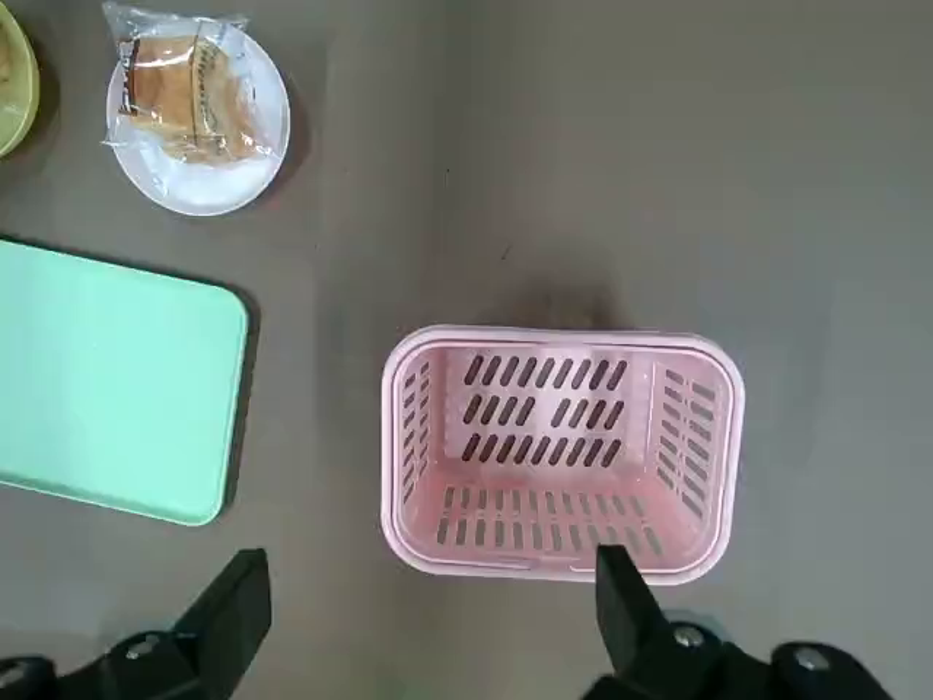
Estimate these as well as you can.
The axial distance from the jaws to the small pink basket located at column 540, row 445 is 42.8 cm.
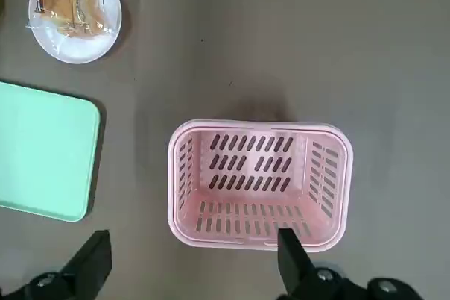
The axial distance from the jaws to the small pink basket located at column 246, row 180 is 42.8 cm.
